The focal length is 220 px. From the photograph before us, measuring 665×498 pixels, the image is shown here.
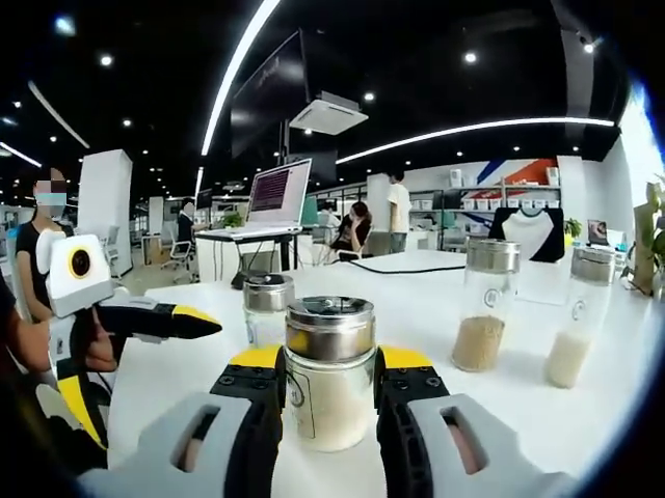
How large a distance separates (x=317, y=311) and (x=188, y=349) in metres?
0.201

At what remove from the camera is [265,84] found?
634 millimetres

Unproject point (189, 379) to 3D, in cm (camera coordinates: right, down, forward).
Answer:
(-12.8, 11.9, 14.2)

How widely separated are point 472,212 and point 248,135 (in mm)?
4895

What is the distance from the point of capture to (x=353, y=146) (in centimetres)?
462.4

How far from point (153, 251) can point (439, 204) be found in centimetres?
633.5

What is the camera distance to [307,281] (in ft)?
1.667

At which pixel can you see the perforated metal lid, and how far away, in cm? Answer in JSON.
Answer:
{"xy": [330, 327], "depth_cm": 8.7}

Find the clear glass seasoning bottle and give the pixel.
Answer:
[330, 399]

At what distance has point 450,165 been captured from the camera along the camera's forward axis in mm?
4536

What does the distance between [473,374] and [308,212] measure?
179.9 centimetres

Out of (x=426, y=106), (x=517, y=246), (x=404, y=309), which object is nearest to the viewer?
(x=517, y=246)

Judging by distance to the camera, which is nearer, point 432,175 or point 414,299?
point 414,299

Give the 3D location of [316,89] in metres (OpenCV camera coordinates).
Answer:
(-0.209, -2.335, 2.600)

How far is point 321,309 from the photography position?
97mm

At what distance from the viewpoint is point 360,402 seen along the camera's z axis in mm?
90

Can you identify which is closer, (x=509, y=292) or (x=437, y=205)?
(x=509, y=292)

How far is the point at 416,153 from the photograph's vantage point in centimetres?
481.9

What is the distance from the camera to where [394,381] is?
0.230ft

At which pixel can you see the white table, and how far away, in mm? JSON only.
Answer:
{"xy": [187, 384], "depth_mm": 134}
